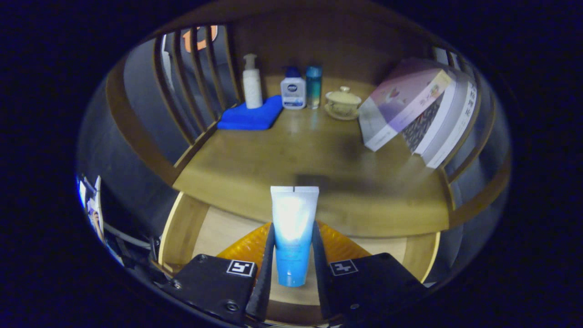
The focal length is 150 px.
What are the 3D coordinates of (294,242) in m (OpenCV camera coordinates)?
(-0.001, 0.081, 0.120)

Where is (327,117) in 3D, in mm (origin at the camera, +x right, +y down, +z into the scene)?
(74, -130, 319)

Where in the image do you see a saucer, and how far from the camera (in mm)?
[342, 117], 295 mm

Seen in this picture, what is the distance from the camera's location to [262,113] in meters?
0.304

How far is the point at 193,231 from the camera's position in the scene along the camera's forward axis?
230 millimetres

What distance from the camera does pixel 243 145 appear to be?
0.267m

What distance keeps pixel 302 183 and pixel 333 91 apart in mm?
281

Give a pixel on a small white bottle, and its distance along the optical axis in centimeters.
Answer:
(293,91), 29.8 centimeters

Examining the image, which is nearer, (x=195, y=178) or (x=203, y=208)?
(x=195, y=178)

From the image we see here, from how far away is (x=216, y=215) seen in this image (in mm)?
282

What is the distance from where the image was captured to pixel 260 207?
18.3 cm

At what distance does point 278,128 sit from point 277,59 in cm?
21.7

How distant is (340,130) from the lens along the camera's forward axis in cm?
28.6

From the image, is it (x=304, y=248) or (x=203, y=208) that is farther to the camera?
(x=203, y=208)

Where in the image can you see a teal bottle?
(314, 85)

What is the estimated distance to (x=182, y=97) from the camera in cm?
18.9

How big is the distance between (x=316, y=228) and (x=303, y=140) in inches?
7.38

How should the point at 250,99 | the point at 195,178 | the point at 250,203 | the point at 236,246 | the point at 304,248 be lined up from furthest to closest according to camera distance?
the point at 250,99, the point at 195,178, the point at 250,203, the point at 304,248, the point at 236,246

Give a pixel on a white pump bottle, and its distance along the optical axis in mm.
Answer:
[252, 84], 297 mm

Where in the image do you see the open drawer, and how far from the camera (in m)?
(182, 227), 0.201 m

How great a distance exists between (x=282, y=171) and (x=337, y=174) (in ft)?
0.273

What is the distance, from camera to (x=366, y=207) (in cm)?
17.4

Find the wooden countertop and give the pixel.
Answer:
(314, 168)
